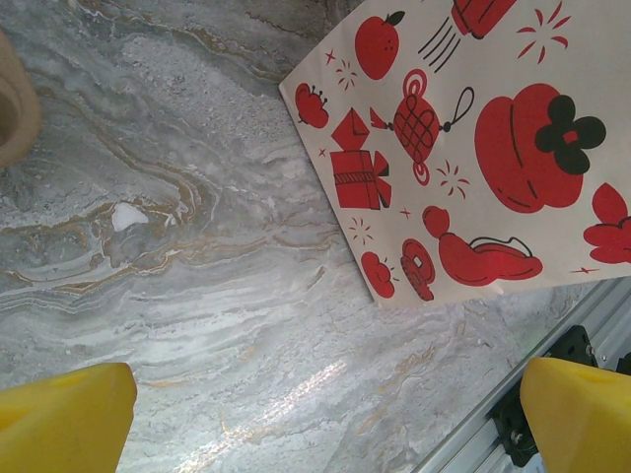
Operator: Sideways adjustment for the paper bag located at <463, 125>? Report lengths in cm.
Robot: Should be 7.2 cm right.
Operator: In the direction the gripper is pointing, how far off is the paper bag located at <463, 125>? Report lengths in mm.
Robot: Approximately 137 mm.
